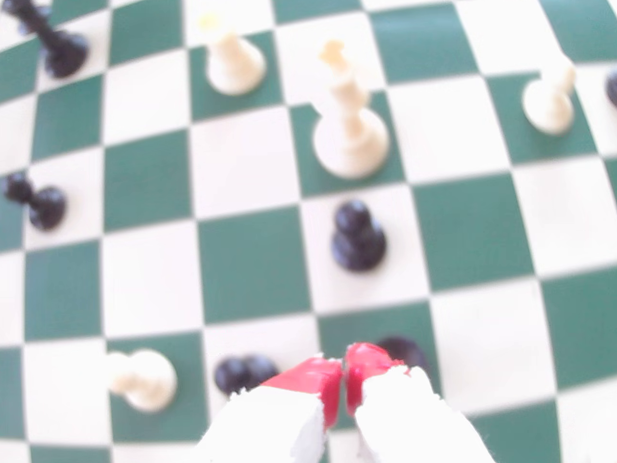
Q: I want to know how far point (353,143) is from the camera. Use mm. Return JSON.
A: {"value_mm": 186}
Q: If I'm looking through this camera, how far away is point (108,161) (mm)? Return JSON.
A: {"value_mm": 210}
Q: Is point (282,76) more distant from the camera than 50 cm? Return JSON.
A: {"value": false}
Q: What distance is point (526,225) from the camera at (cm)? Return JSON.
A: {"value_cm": 18.4}
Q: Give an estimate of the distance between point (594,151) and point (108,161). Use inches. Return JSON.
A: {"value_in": 7.0}
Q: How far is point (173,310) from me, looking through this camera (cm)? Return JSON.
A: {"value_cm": 19.1}
